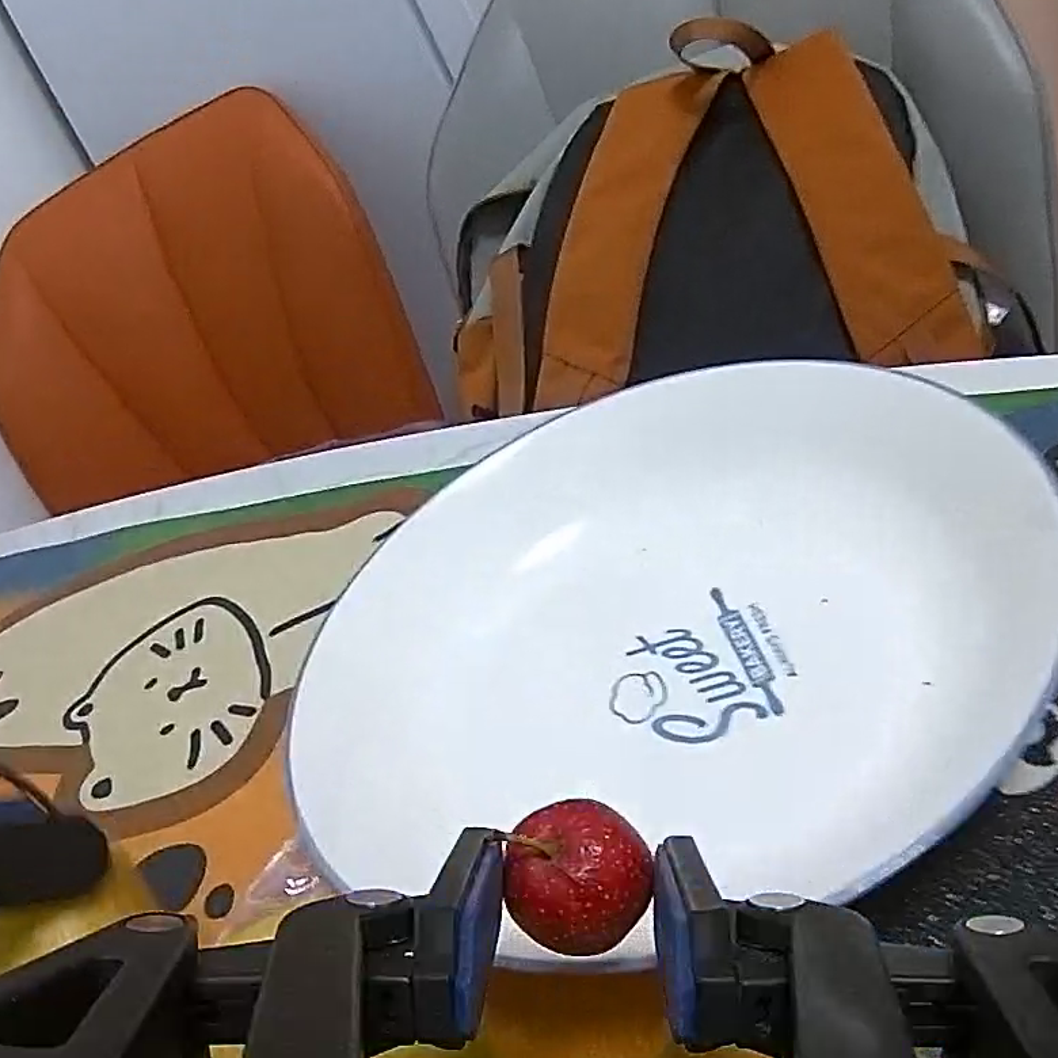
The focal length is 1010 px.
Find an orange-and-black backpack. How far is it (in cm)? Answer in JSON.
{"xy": [746, 243], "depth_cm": 57.1}
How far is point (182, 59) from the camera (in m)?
0.94
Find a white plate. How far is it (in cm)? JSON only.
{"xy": [692, 653], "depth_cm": 28.1}
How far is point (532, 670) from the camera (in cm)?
29.8
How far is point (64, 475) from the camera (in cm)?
102.1
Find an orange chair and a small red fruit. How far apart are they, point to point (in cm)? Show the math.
Orange chair: at (202, 301), depth ~ 100.8 cm
Small red fruit: at (577, 889), depth ~ 13.2 cm
Gap in the image plane ~ 55.6 cm
Depth gap = 100.8 - 13.2 = 87.6 cm
Distance = sqrt(gap in the image plane**2 + depth gap**2) = sqrt(55.6**2 + 87.6**2) = 103.8 cm
